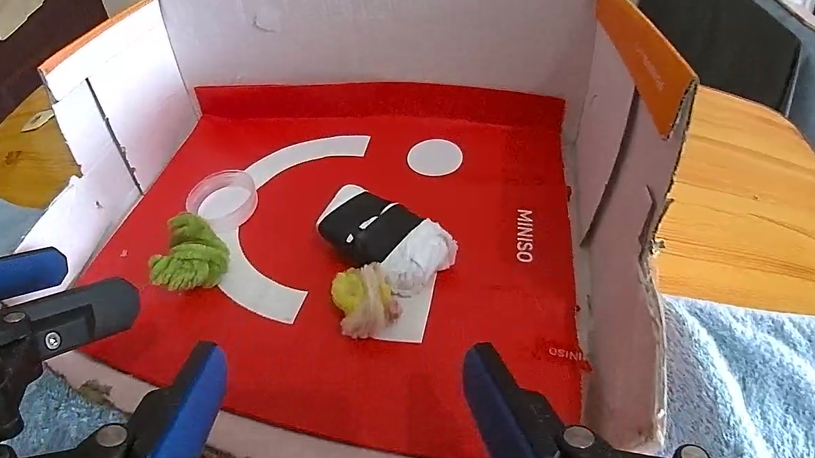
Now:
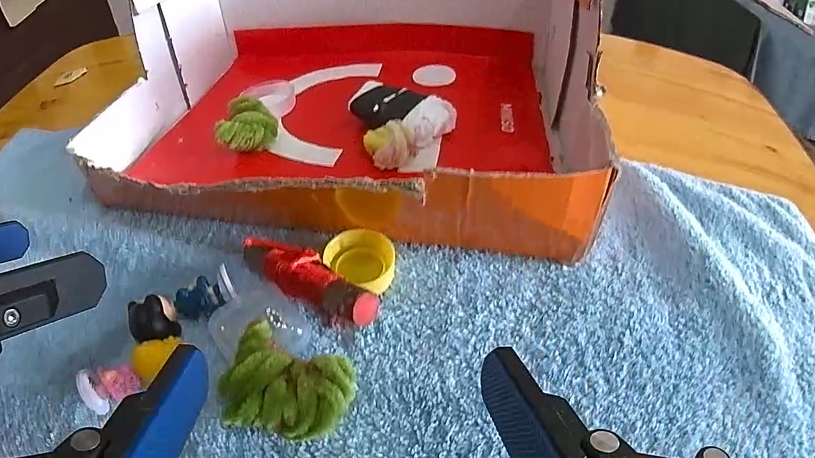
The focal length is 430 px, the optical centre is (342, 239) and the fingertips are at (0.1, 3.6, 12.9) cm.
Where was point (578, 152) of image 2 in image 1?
[616, 323]
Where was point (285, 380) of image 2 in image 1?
out of view
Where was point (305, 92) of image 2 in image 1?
[272, 181]
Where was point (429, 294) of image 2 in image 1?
out of view
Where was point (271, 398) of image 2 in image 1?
out of view
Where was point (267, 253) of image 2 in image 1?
out of view
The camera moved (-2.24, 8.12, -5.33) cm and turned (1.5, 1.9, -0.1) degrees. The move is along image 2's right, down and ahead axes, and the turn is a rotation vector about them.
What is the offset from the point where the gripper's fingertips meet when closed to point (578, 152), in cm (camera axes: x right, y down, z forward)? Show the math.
Same point in image 1: (616, 323)
Lens distortion: too large to triangulate
Estimated depth ≈ 19.1 cm
Right of the camera ≈ 11.9 cm
Down from the camera ≈ -4.4 cm
From the fingertips = (right, down, depth) - fingertips = (11.9, -4.4, 19.1) - (0.1, 3.6, 12.9) = (11.8, -8.0, 6.2) cm
Is that point where the fingertips would close? no
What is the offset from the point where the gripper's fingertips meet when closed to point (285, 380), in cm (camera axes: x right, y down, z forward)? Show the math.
Same point in image 1: out of view, so can't triangulate
Estimated depth ≈ 13.3 cm
Right of the camera ≈ -1.8 cm
Down from the camera ≈ 4.6 cm
From the fingertips = (right, down, depth) - fingertips = (-1.8, 4.6, 13.3) - (0.1, 3.6, 12.9) = (-1.9, 1.0, 0.4) cm
Is that point where the fingertips would close? yes
